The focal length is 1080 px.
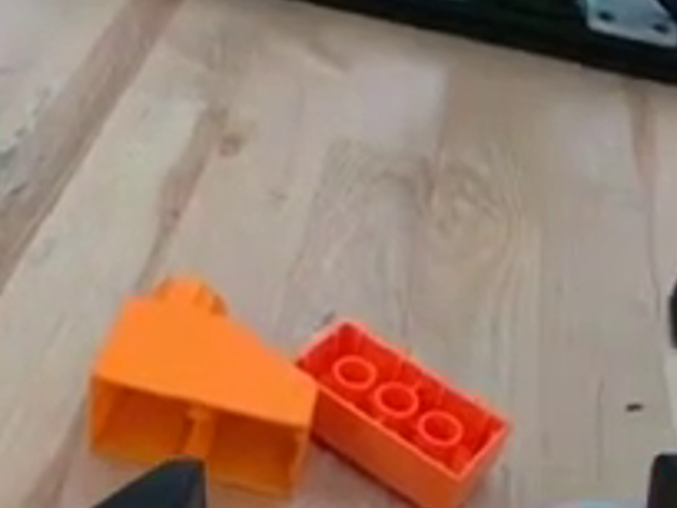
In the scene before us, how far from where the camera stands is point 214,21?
54.9cm

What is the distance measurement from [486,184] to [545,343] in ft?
0.33

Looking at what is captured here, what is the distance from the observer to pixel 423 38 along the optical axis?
576 millimetres

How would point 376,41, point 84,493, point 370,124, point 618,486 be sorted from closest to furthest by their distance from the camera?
point 84,493 → point 618,486 → point 370,124 → point 376,41

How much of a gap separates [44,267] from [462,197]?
0.587 feet

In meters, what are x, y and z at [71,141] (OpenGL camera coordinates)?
(-0.110, 0.046, -0.443)

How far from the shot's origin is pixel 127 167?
0.43 meters

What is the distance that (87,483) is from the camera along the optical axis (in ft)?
1.00

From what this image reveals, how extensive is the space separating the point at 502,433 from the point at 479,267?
0.374 feet

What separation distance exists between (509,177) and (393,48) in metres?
0.12

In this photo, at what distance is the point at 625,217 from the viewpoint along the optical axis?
0.47m

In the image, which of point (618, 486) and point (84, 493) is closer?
point (84, 493)

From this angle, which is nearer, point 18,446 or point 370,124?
point 18,446

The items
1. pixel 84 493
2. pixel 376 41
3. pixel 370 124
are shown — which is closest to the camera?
pixel 84 493

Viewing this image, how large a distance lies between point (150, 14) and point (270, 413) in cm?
30.4

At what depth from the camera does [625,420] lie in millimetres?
368

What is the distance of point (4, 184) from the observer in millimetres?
411

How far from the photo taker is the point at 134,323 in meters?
0.32

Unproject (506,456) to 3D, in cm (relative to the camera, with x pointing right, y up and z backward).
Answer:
(5.4, -6.5, -34.3)

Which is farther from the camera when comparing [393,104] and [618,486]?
[393,104]

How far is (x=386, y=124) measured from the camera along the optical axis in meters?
0.50

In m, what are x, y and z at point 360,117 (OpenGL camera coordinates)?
(0.010, 0.062, -0.499)

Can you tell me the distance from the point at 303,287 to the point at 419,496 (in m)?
0.11
